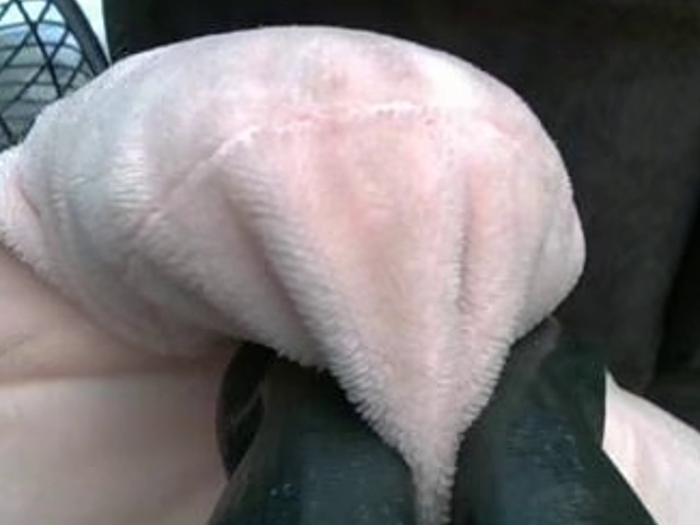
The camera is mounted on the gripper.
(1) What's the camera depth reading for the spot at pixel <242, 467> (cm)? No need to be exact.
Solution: 6
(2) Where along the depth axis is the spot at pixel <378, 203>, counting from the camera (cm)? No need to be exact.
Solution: 7
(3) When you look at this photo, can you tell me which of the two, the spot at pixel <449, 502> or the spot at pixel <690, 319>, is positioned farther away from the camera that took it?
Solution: spot at pixel <690, 319>
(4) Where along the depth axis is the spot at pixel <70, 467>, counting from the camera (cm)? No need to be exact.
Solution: 11
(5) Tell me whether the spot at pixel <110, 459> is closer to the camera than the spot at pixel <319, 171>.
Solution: nope
